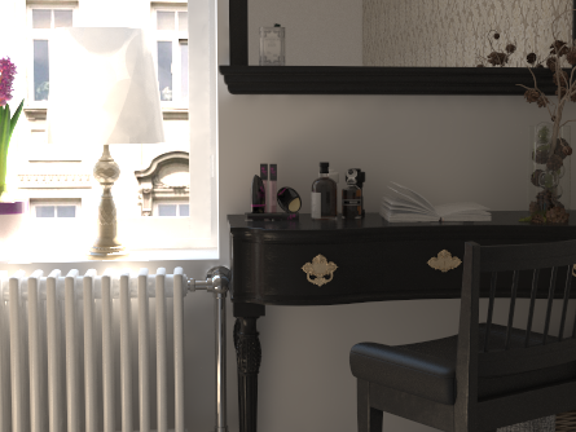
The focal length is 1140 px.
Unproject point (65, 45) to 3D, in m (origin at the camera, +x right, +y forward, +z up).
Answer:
(-0.61, 3.18, 0.47)

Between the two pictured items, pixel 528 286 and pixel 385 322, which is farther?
pixel 385 322

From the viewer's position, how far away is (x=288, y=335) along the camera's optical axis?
3.32m

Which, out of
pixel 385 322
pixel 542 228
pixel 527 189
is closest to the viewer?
pixel 542 228

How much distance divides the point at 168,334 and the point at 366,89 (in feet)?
2.94

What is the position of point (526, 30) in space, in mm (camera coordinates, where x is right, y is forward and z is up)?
(695, 3282, 542)

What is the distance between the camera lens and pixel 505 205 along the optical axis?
10.9ft

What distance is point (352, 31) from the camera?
10.6 feet

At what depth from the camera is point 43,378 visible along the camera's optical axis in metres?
3.20

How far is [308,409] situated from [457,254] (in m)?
0.72

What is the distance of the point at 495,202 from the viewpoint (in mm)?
3329

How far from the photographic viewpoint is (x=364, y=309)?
3.33 m

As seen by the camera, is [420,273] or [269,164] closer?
[420,273]

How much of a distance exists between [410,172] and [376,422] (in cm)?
93

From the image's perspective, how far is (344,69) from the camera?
3192 millimetres

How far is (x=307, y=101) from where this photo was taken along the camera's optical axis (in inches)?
128

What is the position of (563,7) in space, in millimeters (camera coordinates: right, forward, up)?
(807, 3285, 613)

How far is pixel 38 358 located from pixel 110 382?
0.66ft

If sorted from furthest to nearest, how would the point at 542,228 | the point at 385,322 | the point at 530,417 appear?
the point at 385,322
the point at 542,228
the point at 530,417

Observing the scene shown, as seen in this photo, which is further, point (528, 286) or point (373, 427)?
point (528, 286)

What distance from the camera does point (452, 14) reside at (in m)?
3.26

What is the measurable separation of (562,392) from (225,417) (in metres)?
1.07

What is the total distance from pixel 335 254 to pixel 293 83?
22.9 inches
